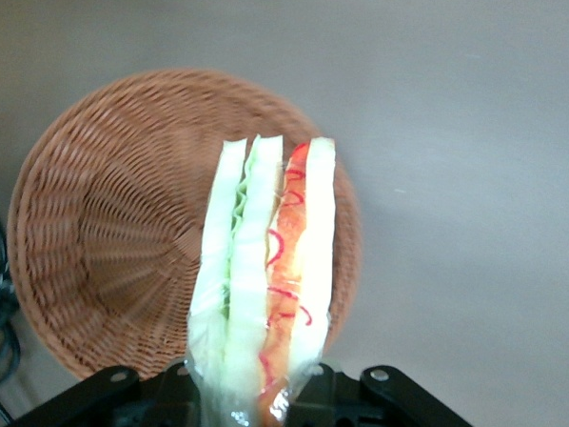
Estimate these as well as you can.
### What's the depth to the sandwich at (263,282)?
Depth: 0.119 metres.

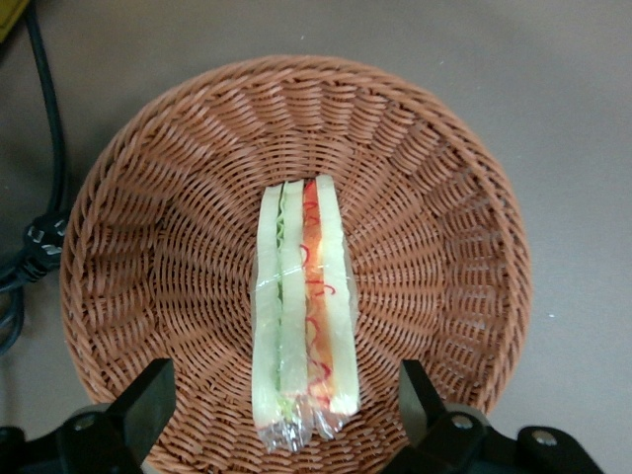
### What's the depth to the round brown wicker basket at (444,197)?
Depth: 0.260 metres.

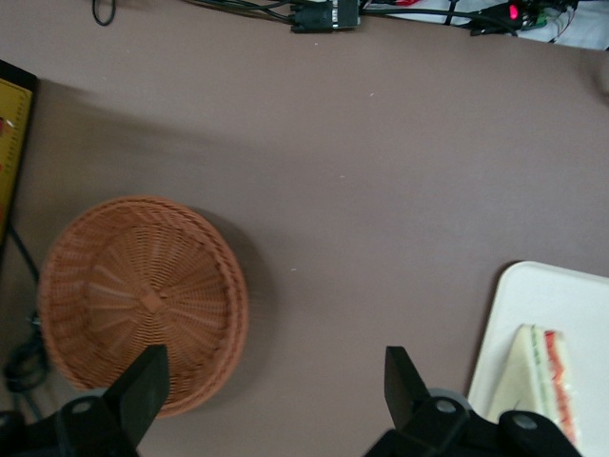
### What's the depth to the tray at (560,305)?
Depth: 0.463 metres.

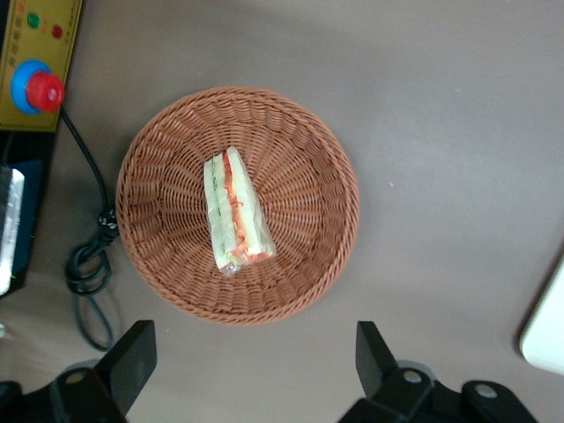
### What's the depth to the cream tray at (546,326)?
Depth: 0.487 metres.

